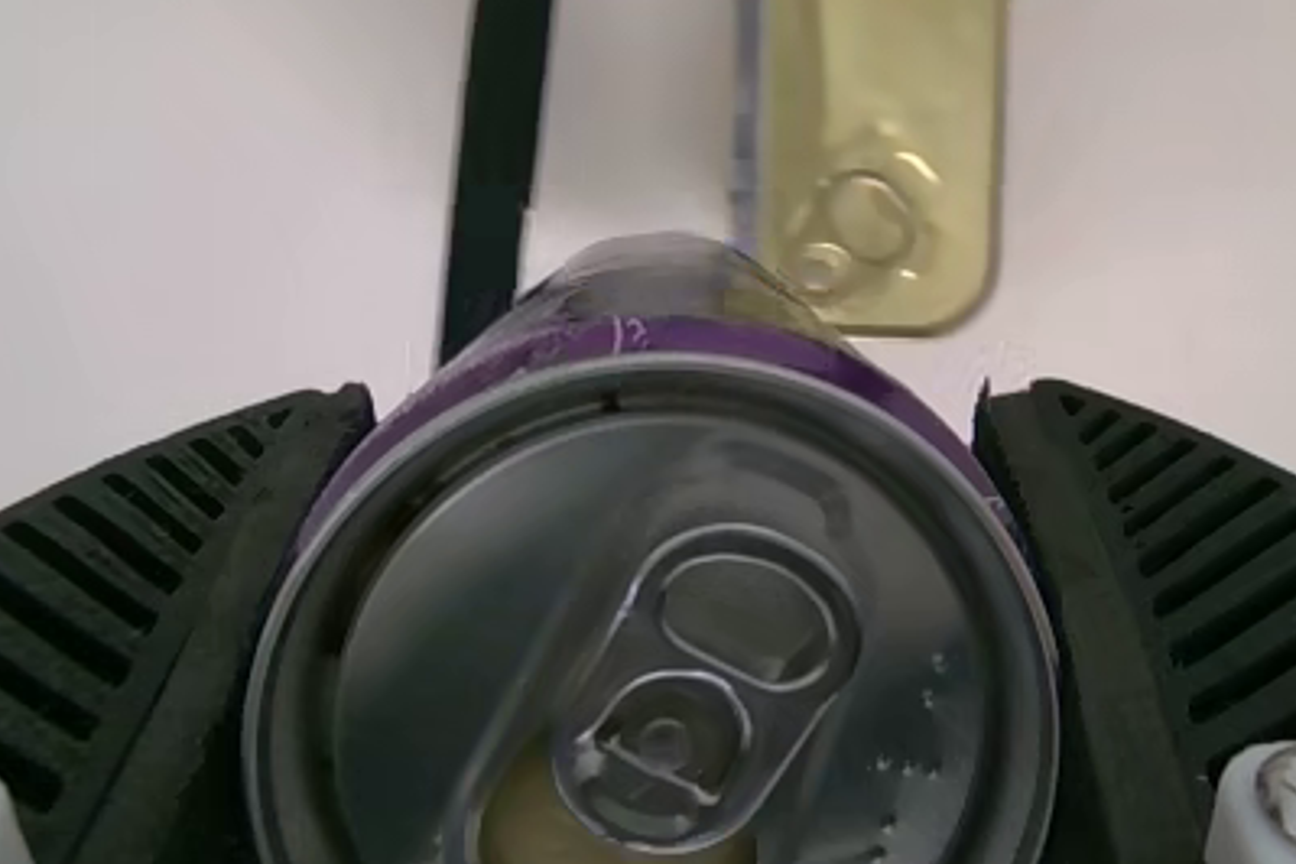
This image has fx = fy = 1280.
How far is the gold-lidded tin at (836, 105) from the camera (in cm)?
28.7
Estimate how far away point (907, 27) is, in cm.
28.2
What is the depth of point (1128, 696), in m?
0.079
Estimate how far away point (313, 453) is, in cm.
10.4
